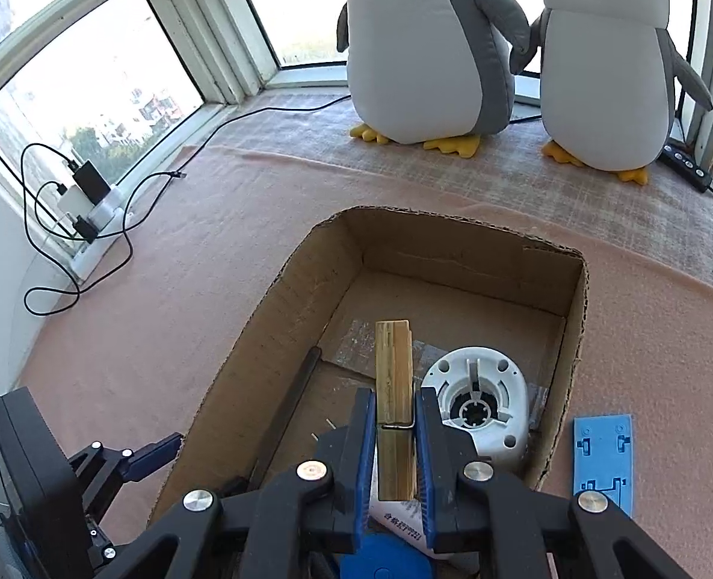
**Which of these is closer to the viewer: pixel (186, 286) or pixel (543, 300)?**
Pixel (543, 300).

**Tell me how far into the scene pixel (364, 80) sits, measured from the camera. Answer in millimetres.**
Its depth is about 336 mm.

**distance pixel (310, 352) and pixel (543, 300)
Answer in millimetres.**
Looks like 158 mm.

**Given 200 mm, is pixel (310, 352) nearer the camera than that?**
no

